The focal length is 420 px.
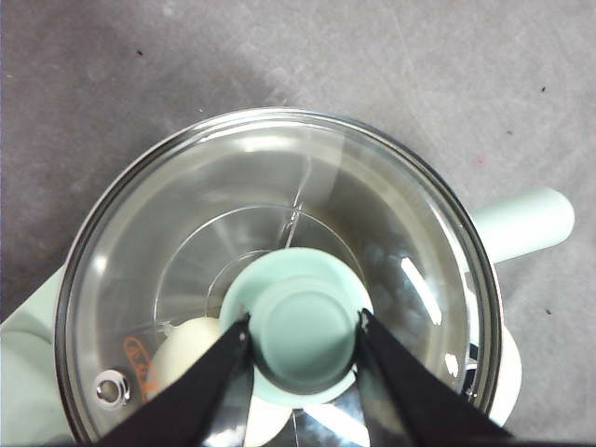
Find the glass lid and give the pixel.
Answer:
(280, 186)

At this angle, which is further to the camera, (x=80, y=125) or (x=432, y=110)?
(x=432, y=110)

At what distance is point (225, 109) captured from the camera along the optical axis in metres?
0.310

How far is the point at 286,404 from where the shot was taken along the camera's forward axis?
0.121 meters

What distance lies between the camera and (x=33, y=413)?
0.189 m

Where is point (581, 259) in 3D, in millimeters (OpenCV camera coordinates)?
(230, 29, 354)

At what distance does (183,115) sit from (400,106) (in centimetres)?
16.7

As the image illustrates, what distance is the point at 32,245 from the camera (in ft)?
0.914

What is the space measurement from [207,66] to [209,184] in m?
0.176

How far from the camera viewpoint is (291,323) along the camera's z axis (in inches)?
4.22

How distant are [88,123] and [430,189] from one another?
241 mm

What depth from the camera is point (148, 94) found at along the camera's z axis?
0.987 ft

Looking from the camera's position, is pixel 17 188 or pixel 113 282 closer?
pixel 113 282

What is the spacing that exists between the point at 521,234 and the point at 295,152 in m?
0.124

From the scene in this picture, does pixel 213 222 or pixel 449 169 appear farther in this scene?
pixel 449 169

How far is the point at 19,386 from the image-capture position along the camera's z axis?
19.0 cm

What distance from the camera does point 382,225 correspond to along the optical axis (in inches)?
7.05

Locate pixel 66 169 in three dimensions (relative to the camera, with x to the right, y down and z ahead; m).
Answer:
(-0.160, -0.036, 0.286)
